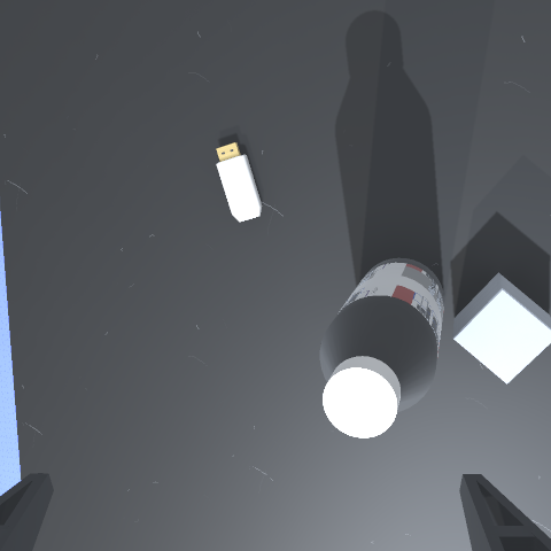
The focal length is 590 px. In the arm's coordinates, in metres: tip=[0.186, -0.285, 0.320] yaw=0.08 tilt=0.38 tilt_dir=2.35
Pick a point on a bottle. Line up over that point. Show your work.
Bottle: at (382, 347)
Where the gripper would land: (399, 244)
Gap right in the picture ~ 0.007 m (measured in the arm's xy plane; from this camera angle, the point appears left of the landing spot)
Gap up in the picture ~ -0.021 m
Picture right, in the arm's axes = (cos(yaw), sin(yaw)) = (cos(0.08), sin(0.08)) = (0.997, 0.080)
Picture up, in the arm's axes = (-sin(yaw), cos(yaw)) = (-0.080, 0.997)
Move = gap right * picture right + gap up * picture up = 0.007 * (0.997, 0.080) + (-0.021) * (-0.080, 0.997) = (0.009, -0.020) m
New position = tip + move = (0.186, -0.285) + (0.009, -0.020) = (0.195, -0.305) m
Length of the move = sqrt(0.009**2 + (-0.020)**2) = 0.022 m
Lined up before moving (within 0.02 m)? 0.022 >= 0.02, so no
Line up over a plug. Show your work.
Plug: at (238, 183)
Where the gripper would land: (399, 244)
Gap right in the picture ~ -0.105 m
Gap up in the picture ~ 0.038 m
Picture right, in the arm's axes = (cos(yaw), sin(yaw)) = (cos(0.08), sin(0.08)) = (0.997, 0.080)
Picture up, in the arm's axes = (-sin(yaw), cos(yaw)) = (-0.080, 0.997)
Move = gap right * picture right + gap up * picture up = -0.105 * (0.997, 0.080) + 0.038 * (-0.080, 0.997) = (-0.108, 0.029) m
New position = tip + move = (0.186, -0.285) + (-0.108, 0.029) = (0.078, -0.256) m
Length of the move = sqrt((-0.108)**2 + 0.029**2) = 0.112 m
Lined up before moving (within 0.02 m)? 0.112 >= 0.02, so no
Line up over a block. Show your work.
Block: at (503, 328)
Where the gripper would land: (399, 244)
Gap right in the picture ~ 0.062 m
Gap up in the picture ~ -0.037 m
Picture right, in the arm's axes = (cos(yaw), sin(yaw)) = (cos(0.08), sin(0.08)) = (0.997, 0.080)
Picture up, in the arm's axes = (-sin(yaw), cos(yaw)) = (-0.080, 0.997)
Move = gap right * picture right + gap up * picture up = 0.062 * (0.997, 0.080) + (-0.037) * (-0.080, 0.997) = (0.065, -0.032) m
New position = tip + move = (0.186, -0.285) + (0.065, -0.032) = (0.251, -0.317) m
Length of the move = sqrt(0.065**2 + (-0.032)**2) = 0.072 m
Lined up before moving (within 0.02 m)? 0.072 >= 0.02, so no
